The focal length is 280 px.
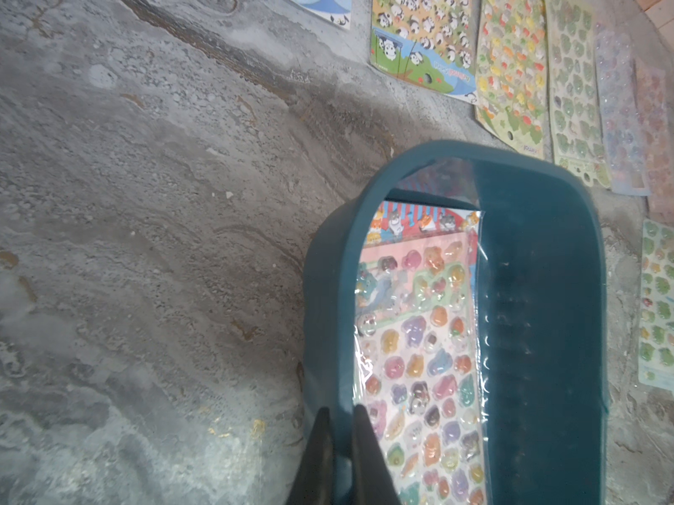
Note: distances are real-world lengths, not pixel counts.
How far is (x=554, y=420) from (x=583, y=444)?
0.047 feet

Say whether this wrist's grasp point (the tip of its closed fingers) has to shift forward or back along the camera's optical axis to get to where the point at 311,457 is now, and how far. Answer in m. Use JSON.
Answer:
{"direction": "back", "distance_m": 0.023}

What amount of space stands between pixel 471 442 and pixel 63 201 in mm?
233

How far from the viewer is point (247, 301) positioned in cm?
14.7

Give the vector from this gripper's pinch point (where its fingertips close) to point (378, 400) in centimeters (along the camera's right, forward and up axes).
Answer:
(1.8, 4.2, -1.5)

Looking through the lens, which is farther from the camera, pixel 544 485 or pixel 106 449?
pixel 544 485

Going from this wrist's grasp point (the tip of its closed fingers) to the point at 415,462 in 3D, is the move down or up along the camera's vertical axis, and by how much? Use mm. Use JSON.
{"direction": "down", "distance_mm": 51}

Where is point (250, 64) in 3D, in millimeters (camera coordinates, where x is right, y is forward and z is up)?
(-47, 159, 97)

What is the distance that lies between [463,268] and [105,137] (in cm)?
18.7

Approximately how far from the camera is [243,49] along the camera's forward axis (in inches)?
6.19

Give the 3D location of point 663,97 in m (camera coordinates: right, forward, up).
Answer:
(0.465, 0.397, 0.208)

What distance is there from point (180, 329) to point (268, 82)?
131mm

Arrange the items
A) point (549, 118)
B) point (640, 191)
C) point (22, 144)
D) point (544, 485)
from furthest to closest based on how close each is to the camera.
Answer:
point (640, 191), point (549, 118), point (544, 485), point (22, 144)

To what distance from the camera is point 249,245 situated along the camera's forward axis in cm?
15.0

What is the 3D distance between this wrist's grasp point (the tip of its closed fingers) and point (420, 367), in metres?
0.068

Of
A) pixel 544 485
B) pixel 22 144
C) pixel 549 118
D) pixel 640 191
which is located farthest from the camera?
pixel 640 191

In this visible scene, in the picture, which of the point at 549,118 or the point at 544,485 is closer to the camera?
the point at 544,485

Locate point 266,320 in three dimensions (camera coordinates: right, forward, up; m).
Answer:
(-0.037, 0.150, -0.034)

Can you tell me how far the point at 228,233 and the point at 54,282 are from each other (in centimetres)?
7.0

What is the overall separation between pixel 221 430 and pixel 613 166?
0.449 metres

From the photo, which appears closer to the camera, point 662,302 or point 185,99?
point 185,99

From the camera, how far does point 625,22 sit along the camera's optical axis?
1.193ft

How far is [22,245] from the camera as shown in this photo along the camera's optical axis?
0.378 feet

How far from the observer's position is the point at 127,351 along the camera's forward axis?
12.5 cm

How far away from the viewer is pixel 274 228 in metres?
0.156

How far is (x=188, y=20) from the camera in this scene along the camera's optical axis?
147 millimetres

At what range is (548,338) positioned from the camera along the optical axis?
6.31 inches
